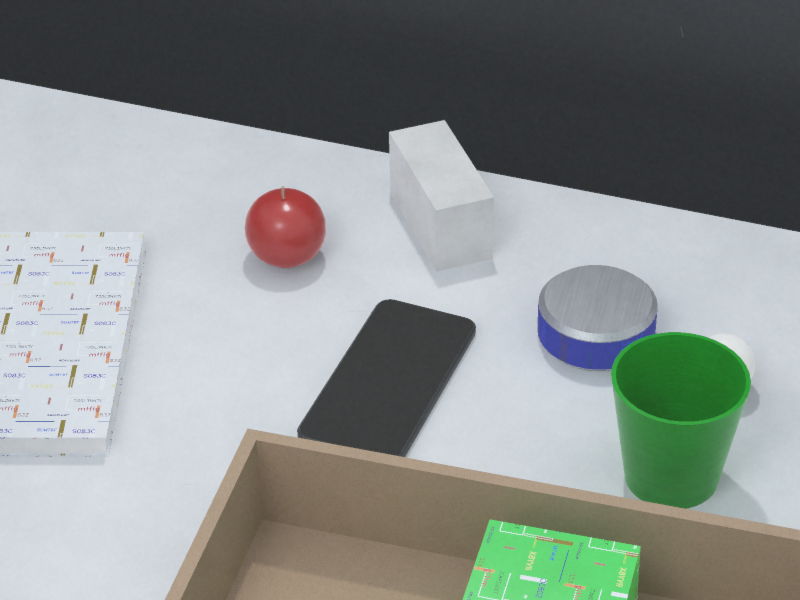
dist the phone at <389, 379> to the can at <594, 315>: 0.15 m
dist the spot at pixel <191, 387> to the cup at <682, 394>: 0.35 m
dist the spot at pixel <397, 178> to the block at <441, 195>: 0.08 m
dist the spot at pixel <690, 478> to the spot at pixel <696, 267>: 0.26 m
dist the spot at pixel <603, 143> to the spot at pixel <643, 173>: 0.04 m
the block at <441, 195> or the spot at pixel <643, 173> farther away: the spot at pixel <643, 173>
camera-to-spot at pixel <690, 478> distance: 1.37 m
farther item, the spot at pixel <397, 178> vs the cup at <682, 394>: the spot at pixel <397, 178>
